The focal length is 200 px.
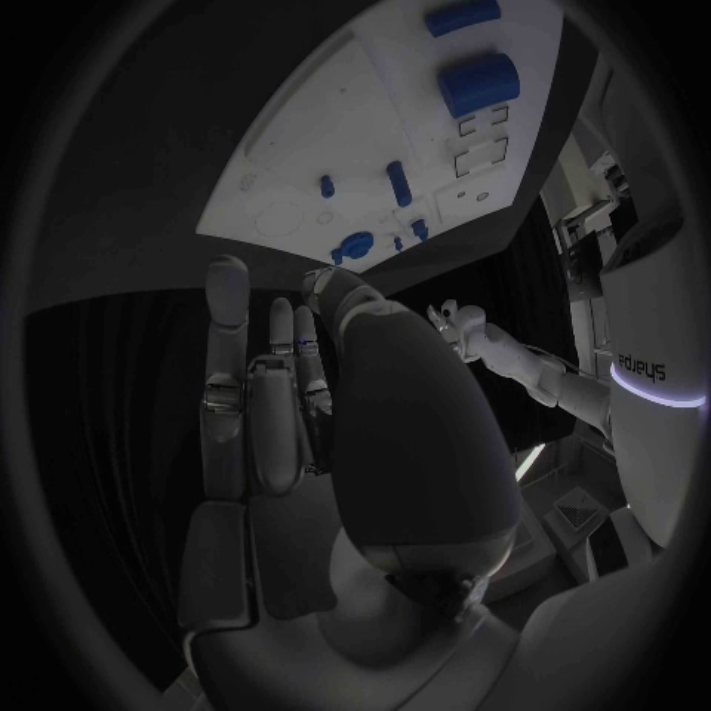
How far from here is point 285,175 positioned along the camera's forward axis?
144 millimetres

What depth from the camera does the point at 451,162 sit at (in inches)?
6.89

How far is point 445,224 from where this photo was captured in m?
0.33

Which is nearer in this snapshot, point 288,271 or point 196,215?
point 196,215

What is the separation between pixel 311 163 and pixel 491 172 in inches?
9.58

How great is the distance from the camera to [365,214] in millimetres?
253

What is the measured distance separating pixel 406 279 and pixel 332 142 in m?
0.58

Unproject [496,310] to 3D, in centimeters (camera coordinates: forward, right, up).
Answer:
(114.3, 100.8, 24.3)

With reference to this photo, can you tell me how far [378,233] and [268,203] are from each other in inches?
7.77

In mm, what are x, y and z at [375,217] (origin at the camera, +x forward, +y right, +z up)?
(267, 37, 162)

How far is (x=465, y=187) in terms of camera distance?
0.726 ft

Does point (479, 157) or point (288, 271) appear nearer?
point (479, 157)

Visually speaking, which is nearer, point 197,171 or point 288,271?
point 197,171

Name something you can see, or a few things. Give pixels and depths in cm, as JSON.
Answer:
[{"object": "board", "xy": [296, 163], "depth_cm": 13.6}]

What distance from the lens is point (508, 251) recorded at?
1017mm

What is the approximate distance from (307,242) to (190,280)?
0.19 metres

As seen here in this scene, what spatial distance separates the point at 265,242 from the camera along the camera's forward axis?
24.5 cm

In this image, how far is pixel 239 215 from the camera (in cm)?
17.9
